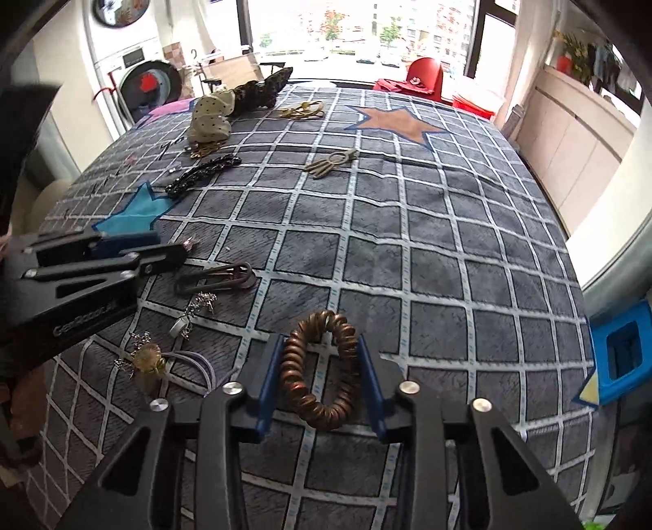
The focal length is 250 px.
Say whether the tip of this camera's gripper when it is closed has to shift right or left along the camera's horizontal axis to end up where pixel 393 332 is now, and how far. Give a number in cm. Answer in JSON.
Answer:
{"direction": "right", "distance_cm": 3.9}

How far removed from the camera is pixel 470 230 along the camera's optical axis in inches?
6.70

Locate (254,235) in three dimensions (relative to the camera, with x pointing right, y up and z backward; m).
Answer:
(-0.045, 0.030, -0.170)

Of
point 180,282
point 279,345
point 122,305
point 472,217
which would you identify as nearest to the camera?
point 122,305

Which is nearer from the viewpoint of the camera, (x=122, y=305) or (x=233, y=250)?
(x=122, y=305)

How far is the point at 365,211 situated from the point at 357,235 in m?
0.026

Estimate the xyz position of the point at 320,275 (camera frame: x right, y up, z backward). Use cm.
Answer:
(0.1, 0.2, -15.1)

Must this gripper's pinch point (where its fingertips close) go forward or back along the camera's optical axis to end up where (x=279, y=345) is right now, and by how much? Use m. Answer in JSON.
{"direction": "back", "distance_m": 0.020}

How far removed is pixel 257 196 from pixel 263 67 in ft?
5.741

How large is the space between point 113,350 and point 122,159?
33.2 centimetres

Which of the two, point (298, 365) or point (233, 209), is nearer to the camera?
point (298, 365)

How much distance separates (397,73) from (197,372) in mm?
2205

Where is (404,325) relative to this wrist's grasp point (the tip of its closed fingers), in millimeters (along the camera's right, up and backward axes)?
(46, 11, -3)

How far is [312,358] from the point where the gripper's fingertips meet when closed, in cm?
0.8

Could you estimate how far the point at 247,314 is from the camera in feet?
0.453

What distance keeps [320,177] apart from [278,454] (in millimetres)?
203

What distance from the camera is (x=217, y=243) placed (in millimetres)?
167

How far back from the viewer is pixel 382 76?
145.7 centimetres

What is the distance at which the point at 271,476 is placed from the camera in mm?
92

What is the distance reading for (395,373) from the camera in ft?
0.286

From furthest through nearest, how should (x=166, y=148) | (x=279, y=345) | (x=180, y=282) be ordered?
(x=166, y=148)
(x=180, y=282)
(x=279, y=345)

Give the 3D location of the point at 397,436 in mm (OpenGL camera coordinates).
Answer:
(25, -49, -65)

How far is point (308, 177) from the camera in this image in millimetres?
205

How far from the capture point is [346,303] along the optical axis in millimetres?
141

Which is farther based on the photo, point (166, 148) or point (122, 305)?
point (166, 148)

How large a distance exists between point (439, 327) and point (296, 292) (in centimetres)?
8.6

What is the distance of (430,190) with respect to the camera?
19.4cm
